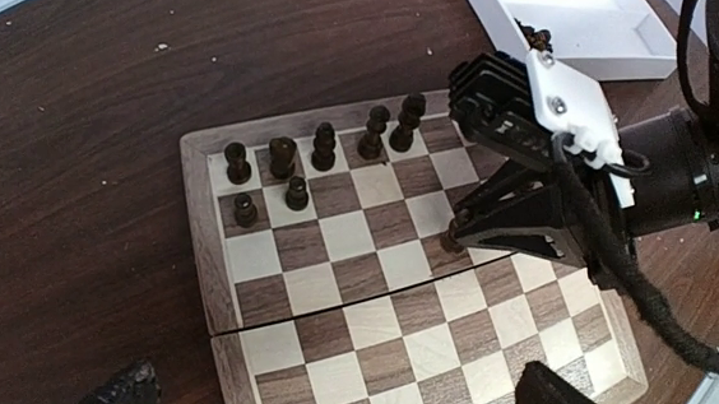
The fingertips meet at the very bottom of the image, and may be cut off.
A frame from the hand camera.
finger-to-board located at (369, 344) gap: 160 mm
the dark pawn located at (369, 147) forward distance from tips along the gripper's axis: 210 mm
